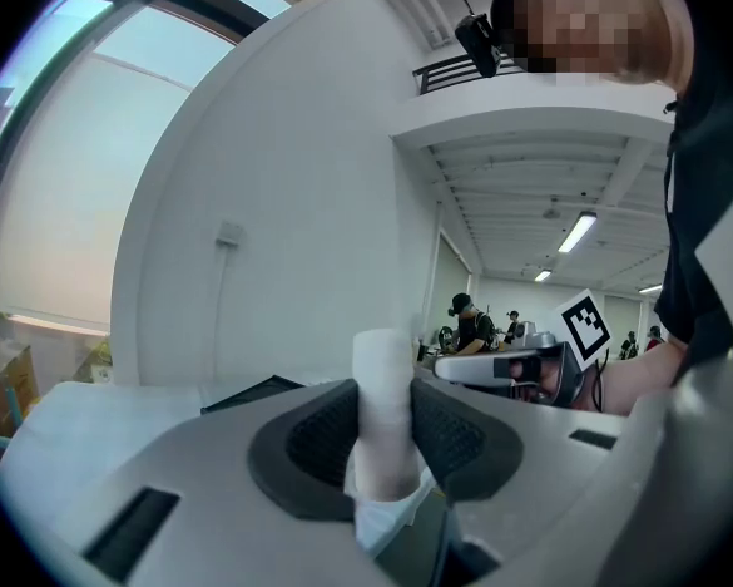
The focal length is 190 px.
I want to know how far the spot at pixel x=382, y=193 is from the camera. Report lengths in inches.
50
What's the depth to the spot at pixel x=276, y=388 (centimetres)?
47
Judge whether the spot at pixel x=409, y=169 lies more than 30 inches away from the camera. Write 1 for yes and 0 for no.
1
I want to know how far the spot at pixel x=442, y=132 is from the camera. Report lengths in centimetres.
109
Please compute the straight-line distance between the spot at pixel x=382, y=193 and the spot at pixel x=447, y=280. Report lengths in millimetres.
2441
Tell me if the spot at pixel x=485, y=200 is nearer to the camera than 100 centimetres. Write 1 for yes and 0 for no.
0
